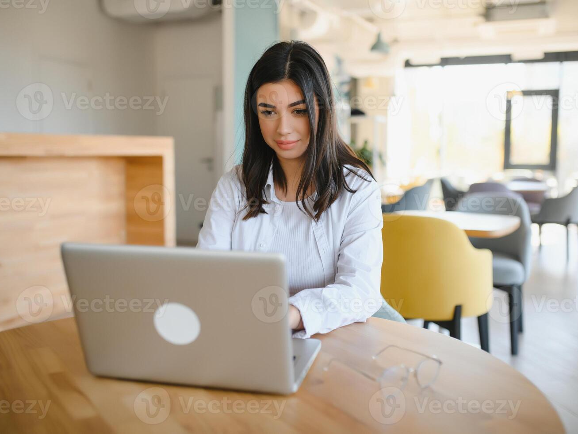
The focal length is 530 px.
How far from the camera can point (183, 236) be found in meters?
7.11

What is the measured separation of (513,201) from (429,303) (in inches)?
64.2

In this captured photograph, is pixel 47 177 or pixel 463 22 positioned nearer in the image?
pixel 47 177

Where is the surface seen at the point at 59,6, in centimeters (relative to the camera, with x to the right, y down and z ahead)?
(-257, -234, 593)

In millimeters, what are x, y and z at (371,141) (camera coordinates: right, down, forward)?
(1601, -1468, 10138)

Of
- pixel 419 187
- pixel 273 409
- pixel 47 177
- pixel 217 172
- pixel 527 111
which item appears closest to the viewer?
pixel 273 409

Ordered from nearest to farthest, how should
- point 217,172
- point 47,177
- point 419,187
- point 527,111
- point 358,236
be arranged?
point 358,236
point 47,177
point 419,187
point 217,172
point 527,111

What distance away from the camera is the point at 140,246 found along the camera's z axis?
86 centimetres

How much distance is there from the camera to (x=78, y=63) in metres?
6.26

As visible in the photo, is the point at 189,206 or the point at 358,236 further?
the point at 189,206

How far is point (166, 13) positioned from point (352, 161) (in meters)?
5.50

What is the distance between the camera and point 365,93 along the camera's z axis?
400 inches

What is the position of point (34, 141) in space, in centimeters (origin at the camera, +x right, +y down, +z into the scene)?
(-140, -41, 293)

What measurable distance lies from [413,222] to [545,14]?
5.97m

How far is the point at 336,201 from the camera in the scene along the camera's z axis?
1562 mm

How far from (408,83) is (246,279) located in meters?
9.73

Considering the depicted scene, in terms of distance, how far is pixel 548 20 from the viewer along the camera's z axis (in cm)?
692

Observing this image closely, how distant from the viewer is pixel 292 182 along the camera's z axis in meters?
1.67

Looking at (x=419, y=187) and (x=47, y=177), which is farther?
(x=419, y=187)

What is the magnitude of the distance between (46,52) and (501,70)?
7125 mm

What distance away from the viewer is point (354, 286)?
1.34m

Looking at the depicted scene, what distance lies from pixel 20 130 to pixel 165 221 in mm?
2583

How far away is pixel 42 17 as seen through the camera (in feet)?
18.8
